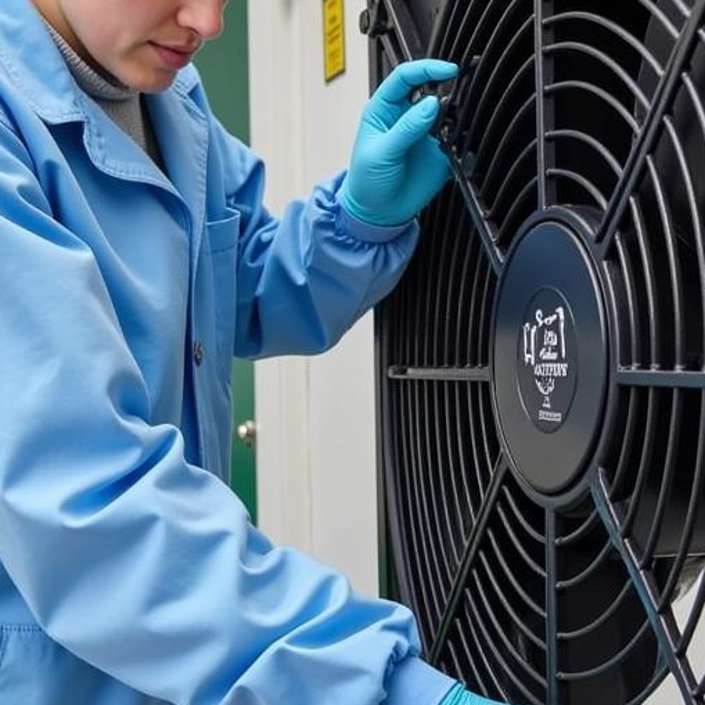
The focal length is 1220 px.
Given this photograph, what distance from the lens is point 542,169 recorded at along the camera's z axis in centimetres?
85

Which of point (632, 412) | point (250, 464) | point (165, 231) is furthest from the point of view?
point (250, 464)

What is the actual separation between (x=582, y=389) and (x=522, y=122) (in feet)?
0.87

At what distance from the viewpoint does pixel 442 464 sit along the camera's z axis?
1091 mm

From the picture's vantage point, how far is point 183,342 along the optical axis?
3.49 ft

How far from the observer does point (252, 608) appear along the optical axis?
81 cm

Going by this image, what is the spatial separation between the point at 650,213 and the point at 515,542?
288 millimetres

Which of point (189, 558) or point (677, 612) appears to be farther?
point (677, 612)

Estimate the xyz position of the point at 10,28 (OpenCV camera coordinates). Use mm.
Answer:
(-274, -260, 983)

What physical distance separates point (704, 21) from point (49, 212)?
49 centimetres

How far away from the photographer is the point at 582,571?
855 mm

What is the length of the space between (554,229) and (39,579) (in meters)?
0.43

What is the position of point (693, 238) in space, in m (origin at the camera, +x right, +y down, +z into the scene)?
(0.21, -0.07, 0.77)

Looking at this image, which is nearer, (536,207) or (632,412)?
(632,412)

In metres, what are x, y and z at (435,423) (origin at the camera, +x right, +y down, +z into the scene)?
(0.08, 0.06, 1.11)

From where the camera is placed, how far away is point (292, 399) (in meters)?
1.79

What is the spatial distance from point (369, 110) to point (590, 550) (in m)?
0.45

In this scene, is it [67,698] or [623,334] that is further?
[67,698]

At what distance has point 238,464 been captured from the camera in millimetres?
2303

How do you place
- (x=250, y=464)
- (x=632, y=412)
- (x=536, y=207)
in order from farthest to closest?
(x=250, y=464) → (x=536, y=207) → (x=632, y=412)

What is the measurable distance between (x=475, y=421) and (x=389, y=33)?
40 cm

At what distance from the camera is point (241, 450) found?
2.28 m

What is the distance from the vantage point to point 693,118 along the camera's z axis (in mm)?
716
